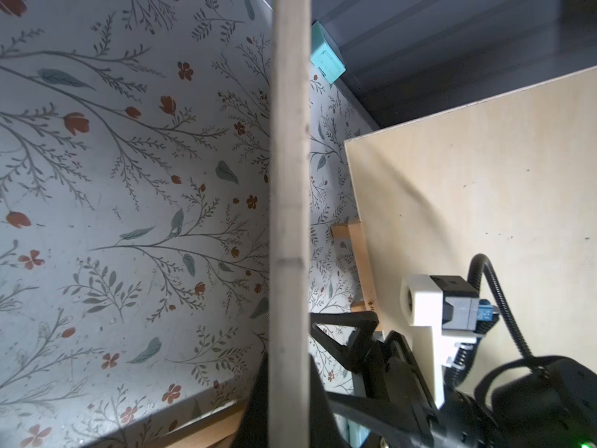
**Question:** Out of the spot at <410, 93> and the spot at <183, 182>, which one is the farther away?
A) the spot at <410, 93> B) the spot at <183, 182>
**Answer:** A)

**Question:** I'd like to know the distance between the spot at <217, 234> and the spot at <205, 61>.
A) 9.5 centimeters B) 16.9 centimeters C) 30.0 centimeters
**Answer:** B)

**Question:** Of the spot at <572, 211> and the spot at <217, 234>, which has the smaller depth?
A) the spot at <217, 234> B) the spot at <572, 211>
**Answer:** A)

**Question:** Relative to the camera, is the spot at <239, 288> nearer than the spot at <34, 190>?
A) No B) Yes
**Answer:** A)

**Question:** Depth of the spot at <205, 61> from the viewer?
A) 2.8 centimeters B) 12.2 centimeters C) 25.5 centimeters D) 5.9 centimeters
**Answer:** C)

